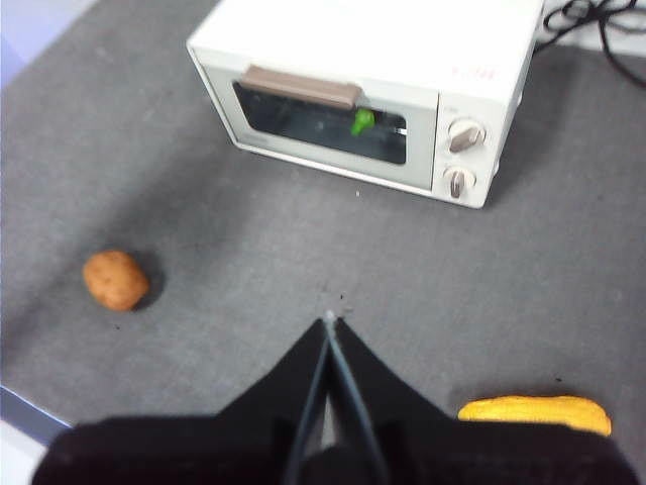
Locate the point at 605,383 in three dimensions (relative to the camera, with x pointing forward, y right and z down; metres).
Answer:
(0.470, 0.281, 0.146)

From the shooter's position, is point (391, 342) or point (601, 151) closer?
point (391, 342)

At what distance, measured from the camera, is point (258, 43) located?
1.629 ft

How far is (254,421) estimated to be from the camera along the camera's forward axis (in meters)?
0.059

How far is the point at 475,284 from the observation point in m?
0.540

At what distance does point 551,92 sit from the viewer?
2.206 ft

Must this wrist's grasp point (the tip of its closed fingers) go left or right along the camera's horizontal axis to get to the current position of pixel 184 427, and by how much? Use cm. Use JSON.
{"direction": "left", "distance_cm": 1.8}

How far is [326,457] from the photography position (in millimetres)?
101

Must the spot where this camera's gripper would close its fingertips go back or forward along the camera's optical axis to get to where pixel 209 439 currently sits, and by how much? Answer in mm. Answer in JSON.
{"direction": "back", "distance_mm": 80}

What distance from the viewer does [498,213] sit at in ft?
1.916

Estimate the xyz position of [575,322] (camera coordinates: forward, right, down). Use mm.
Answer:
(503, 269, 90)

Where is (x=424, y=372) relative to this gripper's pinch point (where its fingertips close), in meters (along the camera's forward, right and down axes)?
(0.364, 0.102, 0.118)

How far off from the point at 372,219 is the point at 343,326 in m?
0.484

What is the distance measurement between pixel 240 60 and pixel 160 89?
1.134 ft

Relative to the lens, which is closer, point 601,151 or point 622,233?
point 622,233

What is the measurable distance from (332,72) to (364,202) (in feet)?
0.660

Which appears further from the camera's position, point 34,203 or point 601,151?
point 34,203

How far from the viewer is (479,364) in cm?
49.4

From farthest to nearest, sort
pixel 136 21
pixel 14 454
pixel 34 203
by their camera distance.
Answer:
pixel 136 21, pixel 34 203, pixel 14 454

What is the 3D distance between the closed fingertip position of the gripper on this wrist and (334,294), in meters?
0.425

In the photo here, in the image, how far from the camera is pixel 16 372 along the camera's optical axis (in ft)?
1.832

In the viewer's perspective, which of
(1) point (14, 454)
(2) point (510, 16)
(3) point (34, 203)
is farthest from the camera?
(3) point (34, 203)

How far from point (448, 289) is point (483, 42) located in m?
0.269

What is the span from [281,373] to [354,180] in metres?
0.557

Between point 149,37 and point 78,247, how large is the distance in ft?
1.486

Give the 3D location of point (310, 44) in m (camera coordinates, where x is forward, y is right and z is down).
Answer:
(0.485, -0.022, -0.208)

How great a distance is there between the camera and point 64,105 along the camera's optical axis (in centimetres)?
79.4
